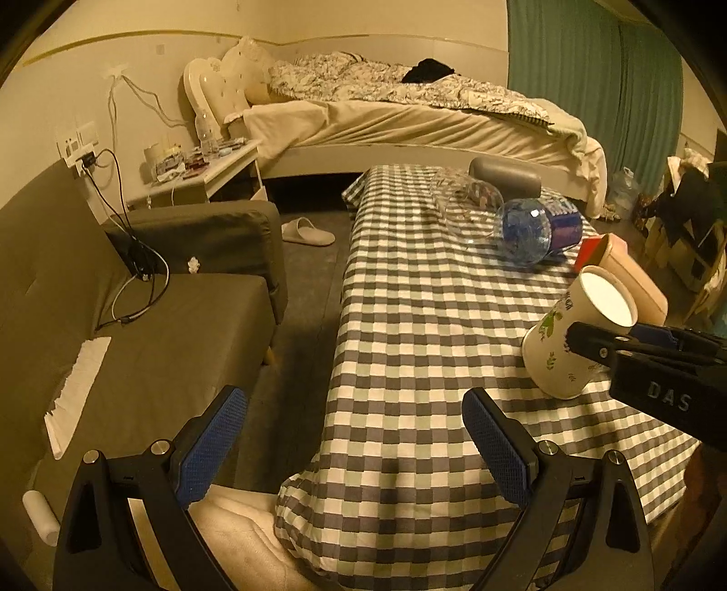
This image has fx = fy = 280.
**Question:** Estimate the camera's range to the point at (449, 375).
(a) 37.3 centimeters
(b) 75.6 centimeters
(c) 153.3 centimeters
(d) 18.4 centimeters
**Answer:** (d)

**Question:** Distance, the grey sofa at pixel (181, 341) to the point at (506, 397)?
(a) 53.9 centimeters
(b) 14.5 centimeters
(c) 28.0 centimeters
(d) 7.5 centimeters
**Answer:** (a)

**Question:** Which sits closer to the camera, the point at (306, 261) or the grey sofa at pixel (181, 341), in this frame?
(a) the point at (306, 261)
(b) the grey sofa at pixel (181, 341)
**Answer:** (b)

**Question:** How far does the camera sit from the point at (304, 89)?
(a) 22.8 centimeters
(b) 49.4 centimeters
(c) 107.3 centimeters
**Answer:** (c)

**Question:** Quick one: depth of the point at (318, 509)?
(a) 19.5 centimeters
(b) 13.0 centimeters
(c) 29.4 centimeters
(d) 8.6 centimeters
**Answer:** (b)

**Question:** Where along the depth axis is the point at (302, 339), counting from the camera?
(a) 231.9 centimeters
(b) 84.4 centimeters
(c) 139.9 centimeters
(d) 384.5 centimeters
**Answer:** (b)

